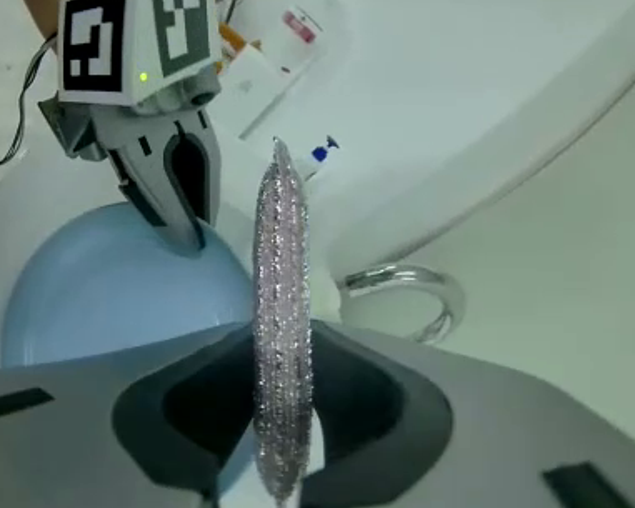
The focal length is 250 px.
Report the depth value at the point at <270, 87>.
[1] 1.06 m
[2] 2.26 m
[1] 1.06 m
How long would a straight line from the point at <250, 192> to the point at <195, 257> be?
[1] 0.12 m
[2] 0.35 m
[3] 0.61 m
[4] 0.20 m
[2] 0.35 m
What's the distance from my viewpoint to the point at <442, 125>?
[1] 0.20 m
[2] 0.29 m
[3] 0.42 m
[4] 0.61 m
[3] 0.42 m
Say which is nearer to the lens: the point at <195, 257> or the point at <390, 24>.
[1] the point at <390, 24>
[2] the point at <195, 257>
[2] the point at <195, 257>
The point at <250, 192>: how much farther than the point at <132, 52>?
[1] 0.29 m
[2] 0.45 m
[2] 0.45 m
For this image, determine the depth of the point at <392, 57>.
[1] 2.13 m
[2] 1.13 m
[3] 0.60 m
[3] 0.60 m
How distant is the point at <270, 87> from the point at <392, 57>?
[1] 0.71 m
[2] 0.21 m
[3] 1.30 m
[4] 0.38 m
[1] 0.71 m
